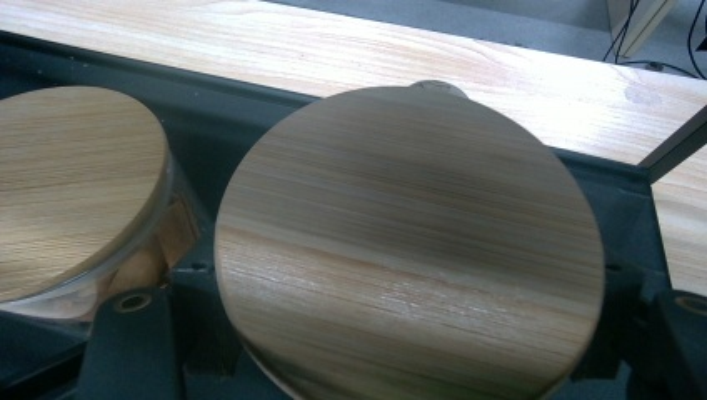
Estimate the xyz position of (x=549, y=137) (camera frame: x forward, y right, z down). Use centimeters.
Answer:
(23.6, 12.9, -4.2)

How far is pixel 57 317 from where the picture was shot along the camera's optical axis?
9.3 cm

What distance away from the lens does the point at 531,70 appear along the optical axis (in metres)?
0.269

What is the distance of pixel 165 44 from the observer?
26.9 cm

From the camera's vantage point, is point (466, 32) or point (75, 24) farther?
point (466, 32)

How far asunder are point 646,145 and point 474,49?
0.443 ft

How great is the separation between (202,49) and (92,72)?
73mm

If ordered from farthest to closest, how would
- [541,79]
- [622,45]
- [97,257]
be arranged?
[622,45], [541,79], [97,257]

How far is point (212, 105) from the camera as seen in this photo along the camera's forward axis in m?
0.221

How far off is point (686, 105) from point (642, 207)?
123 mm

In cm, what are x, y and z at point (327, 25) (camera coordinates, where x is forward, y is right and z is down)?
(28.7, -2.0, -14.0)

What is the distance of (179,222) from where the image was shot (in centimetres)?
10.7

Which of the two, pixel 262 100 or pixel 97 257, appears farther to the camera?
pixel 262 100

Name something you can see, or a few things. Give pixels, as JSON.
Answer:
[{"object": "wood-lidded jar", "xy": [409, 250]}]

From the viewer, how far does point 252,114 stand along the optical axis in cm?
21.9

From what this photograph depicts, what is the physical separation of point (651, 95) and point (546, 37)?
1.262 m

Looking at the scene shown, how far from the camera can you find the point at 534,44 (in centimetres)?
128.3

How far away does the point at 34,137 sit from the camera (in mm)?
97
